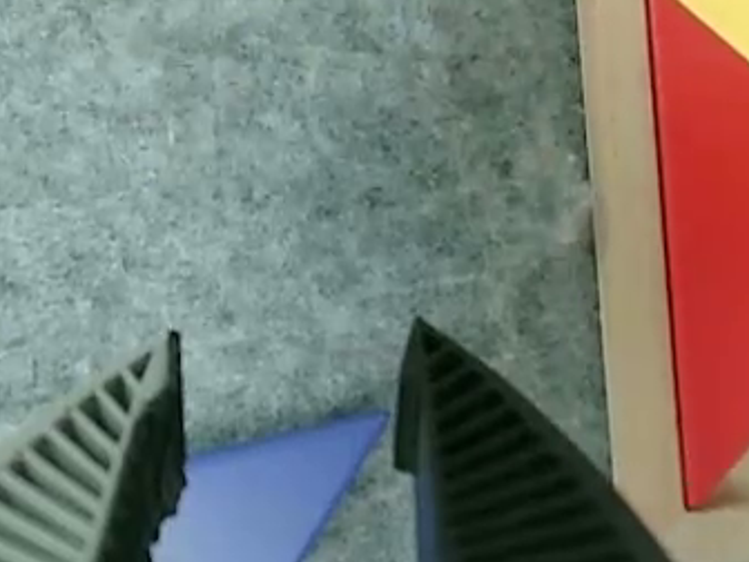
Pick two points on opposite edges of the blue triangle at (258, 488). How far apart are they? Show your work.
True span ≈ 2.5 cm
Edges: (201, 452), (321, 528)
Apparent span = √((321 - 201)² + (528 - 452)²) = 142 px
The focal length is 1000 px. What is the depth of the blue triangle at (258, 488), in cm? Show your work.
Distance from the camera = focal length × true span / apparent span = 1000 × 2.5 / 142 = 17.6 cm
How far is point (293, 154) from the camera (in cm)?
18.3
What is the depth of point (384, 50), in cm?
18.2
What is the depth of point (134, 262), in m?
0.186
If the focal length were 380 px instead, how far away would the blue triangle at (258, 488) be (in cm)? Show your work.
Distance from the camera = focal length × true span / apparent span = 380 × 2.5 / 142 = 6.7 cm
